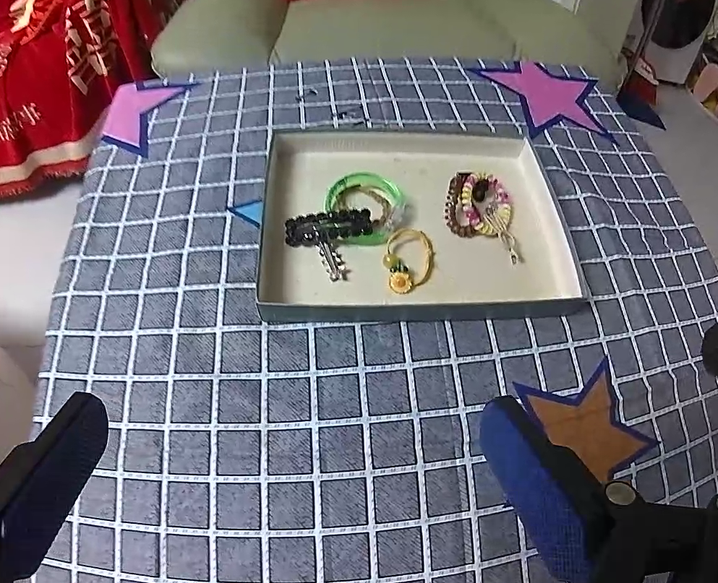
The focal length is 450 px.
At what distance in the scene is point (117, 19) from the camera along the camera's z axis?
73.4 centimetres

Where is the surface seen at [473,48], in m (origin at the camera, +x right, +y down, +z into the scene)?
(0.244, -0.473, 0.773)

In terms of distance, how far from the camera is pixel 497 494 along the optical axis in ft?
1.03

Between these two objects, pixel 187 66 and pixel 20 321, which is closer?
pixel 187 66

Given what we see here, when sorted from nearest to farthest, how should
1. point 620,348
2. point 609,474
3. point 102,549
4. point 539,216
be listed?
point 102,549 → point 609,474 → point 620,348 → point 539,216

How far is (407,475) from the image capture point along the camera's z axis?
12.62 inches

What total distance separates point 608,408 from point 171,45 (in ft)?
2.97

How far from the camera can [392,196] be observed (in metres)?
0.45

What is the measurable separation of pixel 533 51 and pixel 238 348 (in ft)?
2.69

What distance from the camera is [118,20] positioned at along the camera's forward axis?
736mm

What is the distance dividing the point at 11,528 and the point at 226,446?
28.1 cm

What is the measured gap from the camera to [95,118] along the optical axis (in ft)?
3.00

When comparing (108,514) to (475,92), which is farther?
(475,92)

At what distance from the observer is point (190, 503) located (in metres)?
0.30

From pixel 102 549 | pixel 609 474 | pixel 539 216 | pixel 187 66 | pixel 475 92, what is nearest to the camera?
pixel 102 549

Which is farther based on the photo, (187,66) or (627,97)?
(627,97)

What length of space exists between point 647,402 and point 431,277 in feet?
0.82

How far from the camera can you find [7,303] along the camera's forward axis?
3.123 ft

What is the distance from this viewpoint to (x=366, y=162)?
47.4cm

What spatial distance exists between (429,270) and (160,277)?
0.829 feet

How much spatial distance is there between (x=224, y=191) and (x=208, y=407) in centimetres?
23.1

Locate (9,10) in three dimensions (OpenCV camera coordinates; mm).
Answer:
(-1140, -955, 925)

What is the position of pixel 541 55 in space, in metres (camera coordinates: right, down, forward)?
(0.390, -0.468, 0.766)
